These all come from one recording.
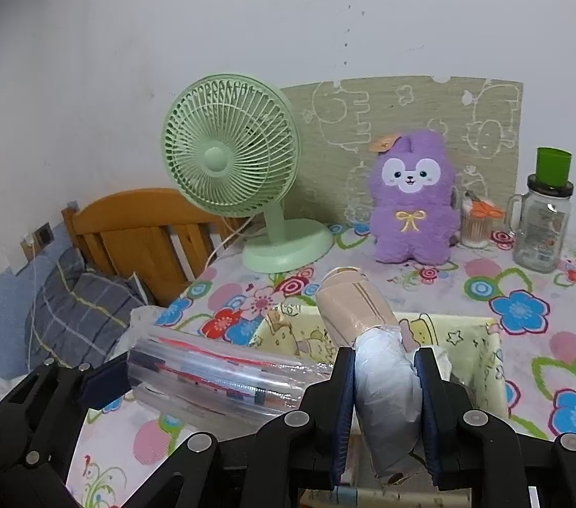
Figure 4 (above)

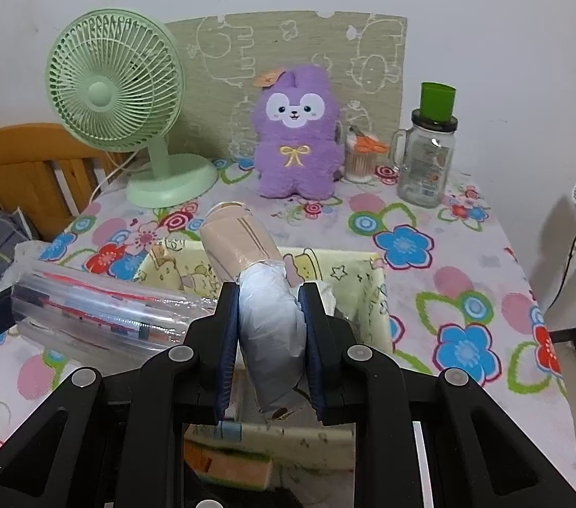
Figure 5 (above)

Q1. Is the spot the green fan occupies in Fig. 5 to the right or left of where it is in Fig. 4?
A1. Left.

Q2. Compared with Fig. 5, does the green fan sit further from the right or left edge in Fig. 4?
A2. Left.

